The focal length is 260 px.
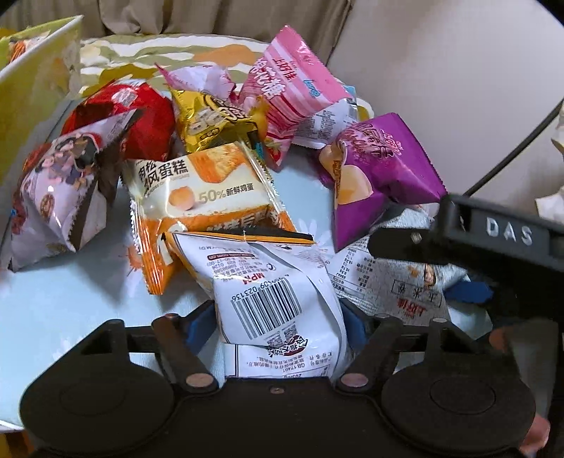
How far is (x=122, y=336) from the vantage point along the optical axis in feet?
0.253

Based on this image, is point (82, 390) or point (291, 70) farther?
point (291, 70)

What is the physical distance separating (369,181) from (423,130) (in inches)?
31.06

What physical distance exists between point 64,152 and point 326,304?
0.176 m

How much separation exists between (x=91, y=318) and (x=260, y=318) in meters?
0.123

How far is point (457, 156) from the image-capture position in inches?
25.41

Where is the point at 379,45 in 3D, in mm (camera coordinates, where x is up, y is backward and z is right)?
(879, -836, 452)

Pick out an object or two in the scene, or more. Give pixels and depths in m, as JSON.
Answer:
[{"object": "white barcode packet", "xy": [275, 292], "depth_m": 0.114}, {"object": "pale-blue counter", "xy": [63, 302], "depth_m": 0.136}]

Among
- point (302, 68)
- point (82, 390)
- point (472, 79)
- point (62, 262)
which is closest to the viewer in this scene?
point (82, 390)

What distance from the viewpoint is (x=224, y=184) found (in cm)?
16.1

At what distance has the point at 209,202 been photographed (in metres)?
0.154

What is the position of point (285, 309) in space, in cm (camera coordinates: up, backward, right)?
(-2.9, -11.4, 0.4)

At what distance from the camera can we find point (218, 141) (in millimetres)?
187

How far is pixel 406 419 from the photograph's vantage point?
0.042 metres

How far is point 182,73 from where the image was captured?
21.3 centimetres

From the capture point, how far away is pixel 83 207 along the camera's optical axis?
11.3cm

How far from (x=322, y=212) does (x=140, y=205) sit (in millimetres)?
163
